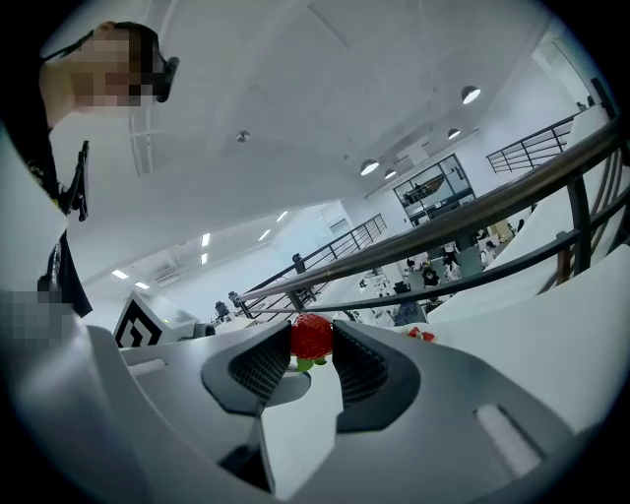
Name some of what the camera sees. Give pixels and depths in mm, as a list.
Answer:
- strawberry [310,341]: 97 mm

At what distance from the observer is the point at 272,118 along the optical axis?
221.4 centimetres

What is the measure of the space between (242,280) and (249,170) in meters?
5.83

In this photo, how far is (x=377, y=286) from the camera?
191.82 inches

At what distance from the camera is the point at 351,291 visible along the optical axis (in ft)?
12.46

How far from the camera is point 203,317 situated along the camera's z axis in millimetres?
5663

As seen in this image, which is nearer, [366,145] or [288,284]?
[288,284]

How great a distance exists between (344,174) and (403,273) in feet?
17.63

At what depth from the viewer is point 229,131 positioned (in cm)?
200.1

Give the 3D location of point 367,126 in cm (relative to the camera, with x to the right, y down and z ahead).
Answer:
(157.0, -356.3, 341.1)

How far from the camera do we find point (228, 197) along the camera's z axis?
2.35 m

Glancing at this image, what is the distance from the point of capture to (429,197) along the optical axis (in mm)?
5611

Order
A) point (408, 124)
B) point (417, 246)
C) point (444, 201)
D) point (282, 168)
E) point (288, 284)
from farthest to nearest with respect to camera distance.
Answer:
point (444, 201)
point (408, 124)
point (282, 168)
point (288, 284)
point (417, 246)

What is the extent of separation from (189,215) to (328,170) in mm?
3969

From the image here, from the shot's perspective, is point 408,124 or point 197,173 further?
point 408,124

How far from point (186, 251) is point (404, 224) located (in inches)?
381.74

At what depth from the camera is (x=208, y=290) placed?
611.8 centimetres

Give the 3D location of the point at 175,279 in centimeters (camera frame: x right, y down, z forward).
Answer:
(-624.7, 130.5, 530.7)
